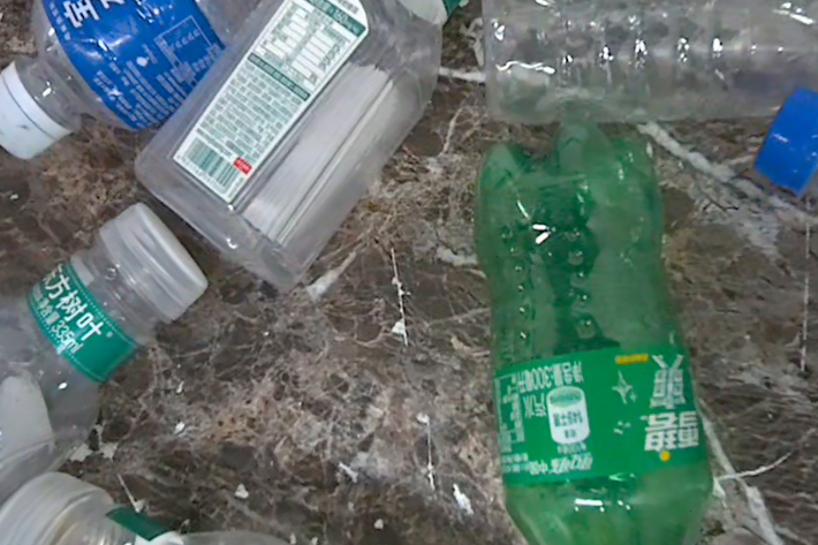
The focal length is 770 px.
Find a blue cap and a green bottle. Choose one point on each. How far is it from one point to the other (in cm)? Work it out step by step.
Blue cap: at (807, 123), depth: about 24.5 cm
Green bottle: at (599, 431), depth: about 20.8 cm
Offset across the image: about 10.9 cm
Depth offset = 24.5 - 20.8 = 3.7 cm
Distance = sqrt(offset across the image^2 + depth offset^2) = sqrt(10.9^2 + 3.7^2) = 11.5 cm
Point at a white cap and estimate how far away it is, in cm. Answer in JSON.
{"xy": [23, 129], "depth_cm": 28.8}
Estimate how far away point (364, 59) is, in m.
0.26
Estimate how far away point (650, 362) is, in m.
0.21
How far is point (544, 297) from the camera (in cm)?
22.6
